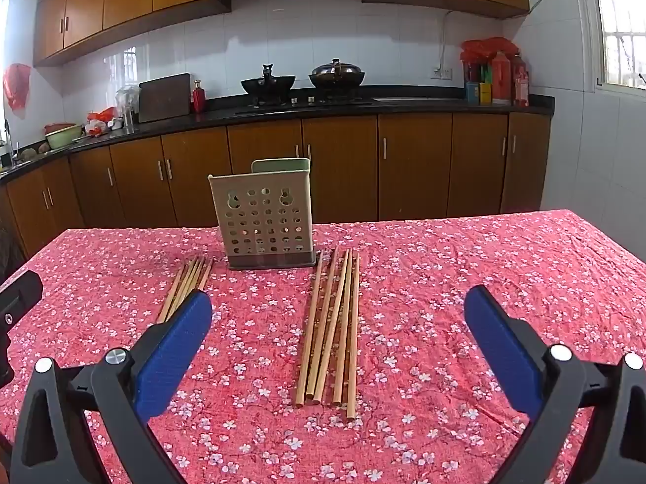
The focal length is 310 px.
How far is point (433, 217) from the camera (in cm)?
171.5
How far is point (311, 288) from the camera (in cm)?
38.0
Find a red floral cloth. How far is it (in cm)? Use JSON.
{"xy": [436, 426], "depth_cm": 18.8}
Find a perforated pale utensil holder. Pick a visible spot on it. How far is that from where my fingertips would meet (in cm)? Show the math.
Where the fingertips would meet: pixel (341, 286), depth ≈ 12.9 cm
Perforated pale utensil holder: pixel (264, 208), depth ≈ 38.6 cm
Forward = object depth - fingertip depth = 38.6 - 12.9 = 25.7 cm
Right of the fingertips ≈ -9.8 cm
Down from the fingertips ≈ -2.9 cm
Distance = √(forward² + right² + down²) = √(25.7² + (-9.8)² + (-2.9)²) = 27.7 cm
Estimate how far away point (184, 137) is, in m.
1.40
